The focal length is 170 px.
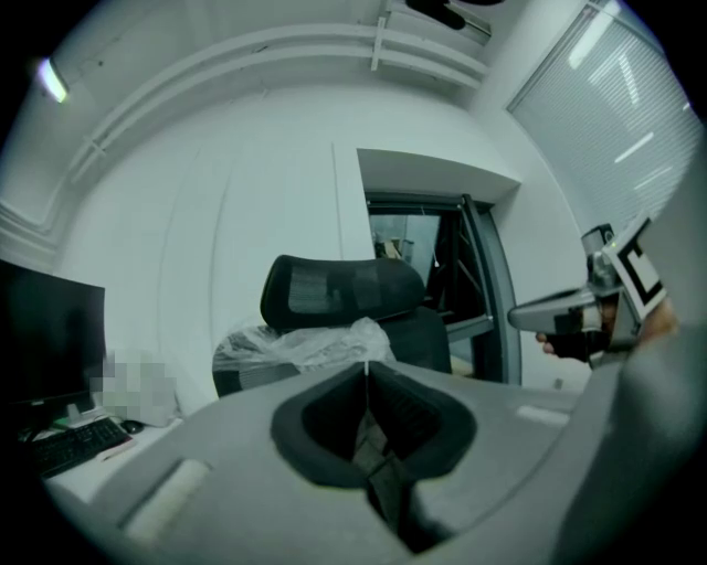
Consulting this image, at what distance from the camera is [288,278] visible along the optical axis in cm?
30.3

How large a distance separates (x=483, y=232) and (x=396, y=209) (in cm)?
62.7

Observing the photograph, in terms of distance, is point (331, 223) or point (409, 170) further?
point (409, 170)

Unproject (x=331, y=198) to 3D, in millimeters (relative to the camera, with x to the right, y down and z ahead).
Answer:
(-103, -315, 597)

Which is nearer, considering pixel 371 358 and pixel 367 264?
pixel 371 358

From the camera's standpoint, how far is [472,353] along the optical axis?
104.8cm

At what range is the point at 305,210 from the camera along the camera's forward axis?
576mm

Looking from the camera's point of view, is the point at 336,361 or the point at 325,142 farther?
the point at 325,142

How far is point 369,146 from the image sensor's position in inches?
26.98

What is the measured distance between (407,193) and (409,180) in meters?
0.11

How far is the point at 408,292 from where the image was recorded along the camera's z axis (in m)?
0.41

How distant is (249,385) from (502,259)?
5.540ft

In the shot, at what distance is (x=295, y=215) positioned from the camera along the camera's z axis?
56.8cm

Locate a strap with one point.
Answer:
(380, 469)

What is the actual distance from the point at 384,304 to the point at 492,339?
3.278ft

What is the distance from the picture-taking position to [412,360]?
0.36 metres

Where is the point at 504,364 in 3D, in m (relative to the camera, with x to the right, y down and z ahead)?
(0.916, 0.535, 0.782)

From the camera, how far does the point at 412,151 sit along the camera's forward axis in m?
0.71
